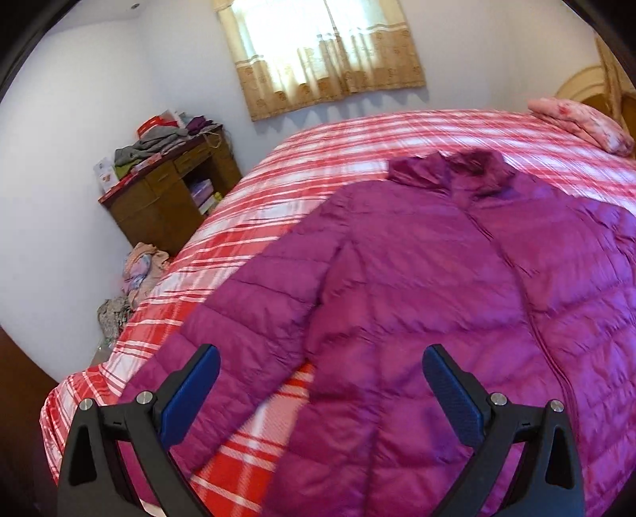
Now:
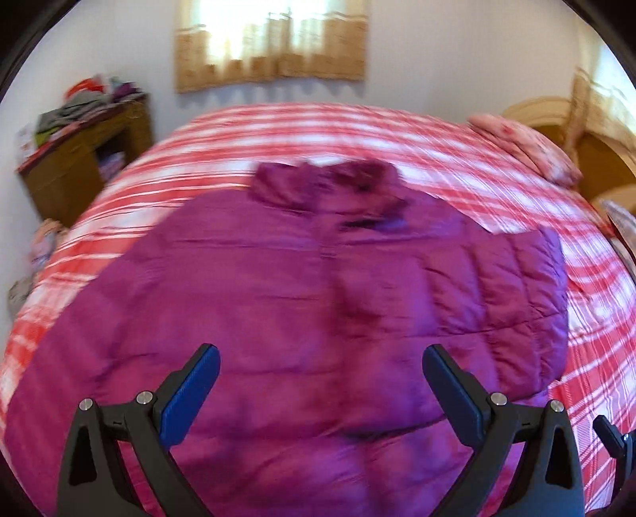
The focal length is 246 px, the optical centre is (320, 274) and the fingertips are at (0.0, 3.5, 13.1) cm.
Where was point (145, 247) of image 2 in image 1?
[312, 224]
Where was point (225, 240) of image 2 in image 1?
[392, 210]
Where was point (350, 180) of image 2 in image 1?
[465, 167]
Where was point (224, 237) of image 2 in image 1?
[389, 208]
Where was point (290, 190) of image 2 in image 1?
[426, 174]
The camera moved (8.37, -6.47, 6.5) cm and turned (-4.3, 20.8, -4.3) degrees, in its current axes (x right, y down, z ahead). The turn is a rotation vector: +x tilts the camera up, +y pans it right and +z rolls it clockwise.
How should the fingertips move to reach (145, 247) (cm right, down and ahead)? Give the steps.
Same point in image 1: (312, 224)
Lens distortion: too large to triangulate
Depth by eye ≈ 22.5 cm
Right of the camera ≈ -19.7 cm
Down from the camera ≈ -3.0 cm
From the fingertips = (right, down, depth) − fingertips = (-19.7, -3.0, 22.5) − (0.0, 3.5, 13.1) = (-19.7, -6.5, 9.4) cm
Would closing now pinch that exact spot? no
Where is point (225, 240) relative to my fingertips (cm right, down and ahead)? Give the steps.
Same point in image 1: (392, 210)
Lens distortion: too large to triangulate
Depth by eye ≈ 23.5 cm
Right of the camera ≈ -9.6 cm
Down from the camera ≈ -3.4 cm
From the fingertips = (right, down, depth) − fingertips = (-9.6, -3.4, 23.5) − (0.0, 3.5, 13.1) = (-9.6, -6.9, 10.4) cm
Would closing now pinch that exact spot? no
